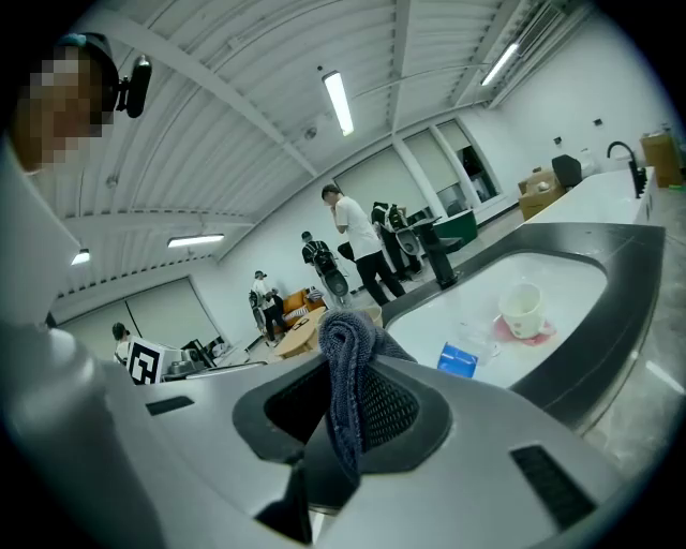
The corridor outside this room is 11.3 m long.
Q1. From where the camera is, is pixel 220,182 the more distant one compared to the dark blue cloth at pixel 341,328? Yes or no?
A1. Yes

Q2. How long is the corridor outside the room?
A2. 11.3 m

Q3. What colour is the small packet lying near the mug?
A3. The small packet is blue.

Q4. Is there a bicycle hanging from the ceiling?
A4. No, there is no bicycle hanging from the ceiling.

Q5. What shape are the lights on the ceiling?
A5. The ceiling lights are long, narrow rectangles.

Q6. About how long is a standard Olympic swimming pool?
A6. 50 metres

